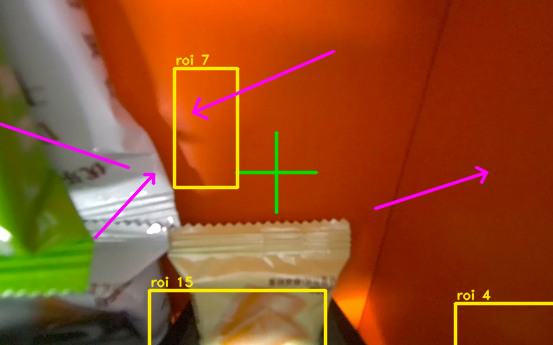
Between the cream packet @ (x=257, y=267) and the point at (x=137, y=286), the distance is 32 mm.
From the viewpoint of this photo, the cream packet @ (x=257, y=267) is 70 mm away.
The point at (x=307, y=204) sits 82 mm from the camera.
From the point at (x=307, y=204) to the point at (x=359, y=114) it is 30 mm.
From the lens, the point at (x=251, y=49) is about 61 mm away.
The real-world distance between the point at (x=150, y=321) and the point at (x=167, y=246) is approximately 21 mm.
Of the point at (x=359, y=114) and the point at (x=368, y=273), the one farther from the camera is the point at (x=368, y=273).
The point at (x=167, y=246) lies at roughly 67 mm from the camera.
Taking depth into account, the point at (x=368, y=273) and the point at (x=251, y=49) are 86 mm apart.
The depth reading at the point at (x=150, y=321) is 69 mm.
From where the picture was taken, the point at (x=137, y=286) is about 64 mm away.
